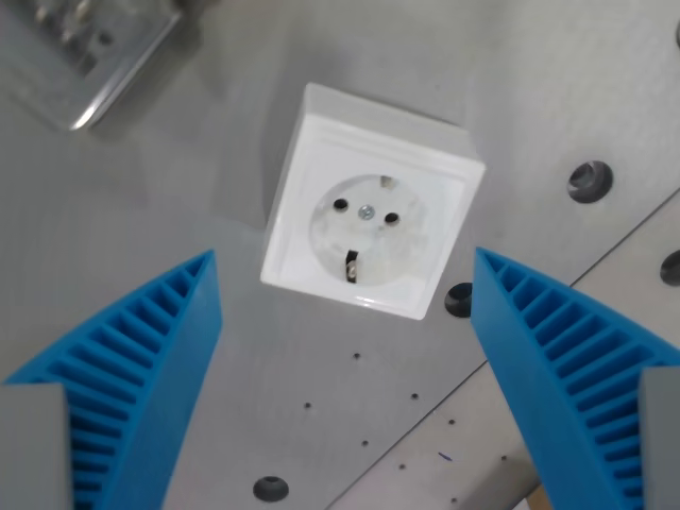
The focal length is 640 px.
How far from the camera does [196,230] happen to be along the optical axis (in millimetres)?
264

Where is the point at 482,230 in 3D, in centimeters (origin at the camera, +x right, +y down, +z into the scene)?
(5.9, -1.3, 27.0)

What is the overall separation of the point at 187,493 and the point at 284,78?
0.698 ft

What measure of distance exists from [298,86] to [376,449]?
0.594 feet

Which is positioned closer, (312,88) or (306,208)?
(306,208)

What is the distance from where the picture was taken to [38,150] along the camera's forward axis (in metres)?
0.248

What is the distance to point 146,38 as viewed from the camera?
0.215 metres

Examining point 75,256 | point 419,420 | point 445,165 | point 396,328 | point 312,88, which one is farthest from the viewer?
point 419,420

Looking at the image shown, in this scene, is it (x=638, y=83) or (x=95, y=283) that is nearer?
(x=638, y=83)

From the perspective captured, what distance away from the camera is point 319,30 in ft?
0.763

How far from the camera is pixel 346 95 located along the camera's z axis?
9.44 inches

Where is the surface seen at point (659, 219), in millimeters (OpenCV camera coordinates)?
(133, -18, 272)

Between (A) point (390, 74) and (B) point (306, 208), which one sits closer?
(B) point (306, 208)

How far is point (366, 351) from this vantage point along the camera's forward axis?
0.966 ft

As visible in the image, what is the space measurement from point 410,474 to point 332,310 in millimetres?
104

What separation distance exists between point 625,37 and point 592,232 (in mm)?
78

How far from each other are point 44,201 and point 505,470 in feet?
0.819

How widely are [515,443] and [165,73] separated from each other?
0.236 meters

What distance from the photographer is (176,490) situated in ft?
1.070

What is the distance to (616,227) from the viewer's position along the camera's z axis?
0.273 metres

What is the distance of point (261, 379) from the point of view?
299mm

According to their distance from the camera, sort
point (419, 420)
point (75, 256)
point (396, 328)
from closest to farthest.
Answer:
point (75, 256), point (396, 328), point (419, 420)

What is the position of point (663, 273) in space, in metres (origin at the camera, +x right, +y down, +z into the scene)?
(0.140, 0.005, 0.284)
